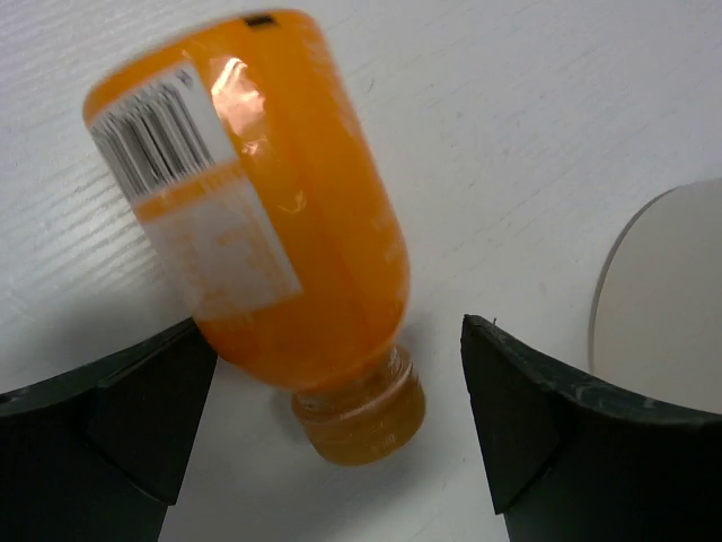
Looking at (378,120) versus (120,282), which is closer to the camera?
(120,282)

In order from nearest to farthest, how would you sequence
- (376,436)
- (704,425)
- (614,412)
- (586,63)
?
(704,425), (614,412), (376,436), (586,63)

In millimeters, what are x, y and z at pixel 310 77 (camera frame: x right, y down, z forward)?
(-9, -42, 94)

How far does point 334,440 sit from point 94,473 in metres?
0.067

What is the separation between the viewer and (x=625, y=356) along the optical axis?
195mm

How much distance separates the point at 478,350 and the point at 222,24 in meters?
0.103

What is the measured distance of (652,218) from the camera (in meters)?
0.209

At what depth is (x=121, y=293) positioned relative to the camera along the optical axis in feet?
0.464

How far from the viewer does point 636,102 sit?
0.701 feet

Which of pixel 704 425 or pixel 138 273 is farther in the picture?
pixel 138 273

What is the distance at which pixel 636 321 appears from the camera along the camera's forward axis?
19.2cm

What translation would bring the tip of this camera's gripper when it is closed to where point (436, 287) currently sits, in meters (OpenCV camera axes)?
(0.039, -0.012, 0.031)

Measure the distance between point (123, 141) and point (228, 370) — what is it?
0.088 meters

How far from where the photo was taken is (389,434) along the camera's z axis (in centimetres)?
13.2

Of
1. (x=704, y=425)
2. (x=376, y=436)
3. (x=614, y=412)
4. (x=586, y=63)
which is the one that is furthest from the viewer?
(x=586, y=63)

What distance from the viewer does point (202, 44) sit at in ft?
0.276

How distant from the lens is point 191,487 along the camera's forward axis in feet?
0.499

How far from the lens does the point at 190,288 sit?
10.4 centimetres

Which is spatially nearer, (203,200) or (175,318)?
(203,200)

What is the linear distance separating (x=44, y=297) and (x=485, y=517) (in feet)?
0.635

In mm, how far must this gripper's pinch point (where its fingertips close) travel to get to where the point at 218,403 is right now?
50

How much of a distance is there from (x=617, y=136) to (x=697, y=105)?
0.059m

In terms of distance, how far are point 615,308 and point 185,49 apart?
19.9cm

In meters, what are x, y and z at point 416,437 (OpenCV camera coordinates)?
(0.026, 0.067, 0.181)

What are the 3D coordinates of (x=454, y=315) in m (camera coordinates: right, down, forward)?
(0.042, 0.017, 0.184)

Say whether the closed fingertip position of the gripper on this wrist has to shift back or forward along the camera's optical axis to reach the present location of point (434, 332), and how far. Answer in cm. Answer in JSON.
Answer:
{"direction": "forward", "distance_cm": 3.2}

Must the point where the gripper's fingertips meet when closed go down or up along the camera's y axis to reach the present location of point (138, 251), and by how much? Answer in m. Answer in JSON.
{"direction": "up", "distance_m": 0.025}
